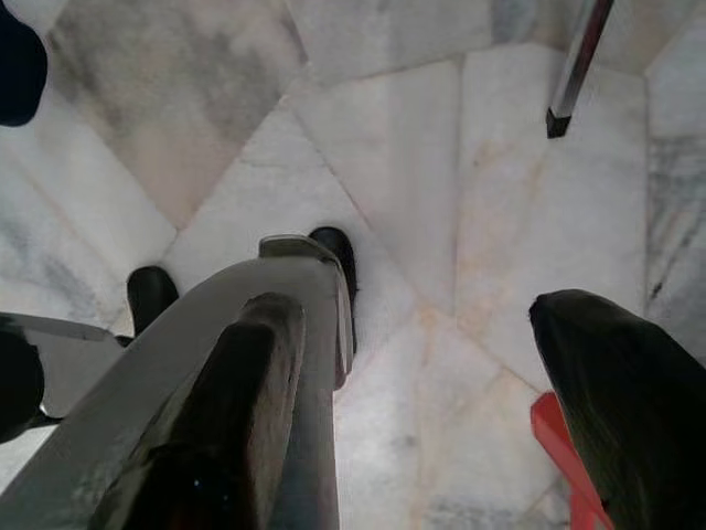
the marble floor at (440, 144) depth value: 591 mm
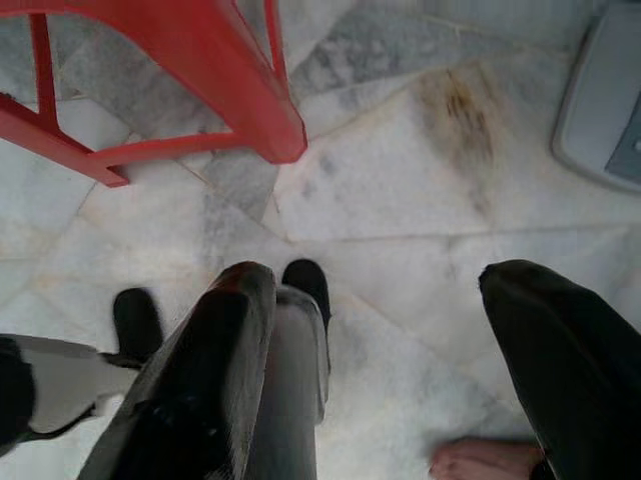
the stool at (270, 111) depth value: 461 mm
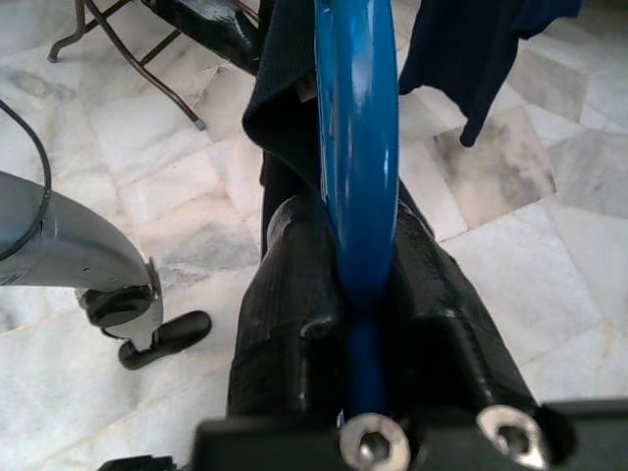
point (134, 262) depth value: 462 mm
